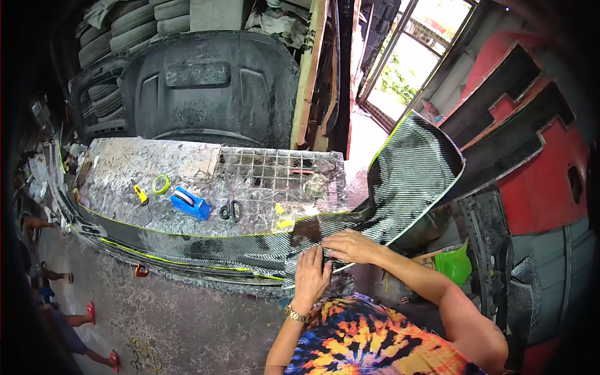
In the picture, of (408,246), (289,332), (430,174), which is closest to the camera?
(289,332)

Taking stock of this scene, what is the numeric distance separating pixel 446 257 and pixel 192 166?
60.19 inches

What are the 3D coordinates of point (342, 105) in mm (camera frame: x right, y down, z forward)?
(273, -658, 1441)

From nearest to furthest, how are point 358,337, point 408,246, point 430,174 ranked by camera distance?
1. point 358,337
2. point 430,174
3. point 408,246

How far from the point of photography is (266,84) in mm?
1242

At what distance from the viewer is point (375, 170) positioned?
52.5 centimetres

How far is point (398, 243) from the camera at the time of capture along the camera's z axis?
1608 mm

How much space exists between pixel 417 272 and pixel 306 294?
10.44 inches

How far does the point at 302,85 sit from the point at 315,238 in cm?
106.2

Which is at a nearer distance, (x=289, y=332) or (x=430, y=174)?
(x=289, y=332)

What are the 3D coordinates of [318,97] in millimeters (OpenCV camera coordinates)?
(79, -772, 1544)

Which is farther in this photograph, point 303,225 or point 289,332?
point 303,225

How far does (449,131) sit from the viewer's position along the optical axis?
3.370 feet

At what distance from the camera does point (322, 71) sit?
140.0 cm

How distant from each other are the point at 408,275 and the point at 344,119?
1427 mm

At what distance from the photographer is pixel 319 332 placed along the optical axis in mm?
356

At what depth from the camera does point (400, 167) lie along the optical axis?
1.609 ft

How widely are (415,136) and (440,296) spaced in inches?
16.62

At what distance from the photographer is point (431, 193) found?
45.5 cm

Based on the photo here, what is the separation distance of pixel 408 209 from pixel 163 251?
2.682 feet

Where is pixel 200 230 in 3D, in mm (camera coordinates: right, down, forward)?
(-416, 169, 635)

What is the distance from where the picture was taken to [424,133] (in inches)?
18.03

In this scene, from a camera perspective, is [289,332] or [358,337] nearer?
[358,337]
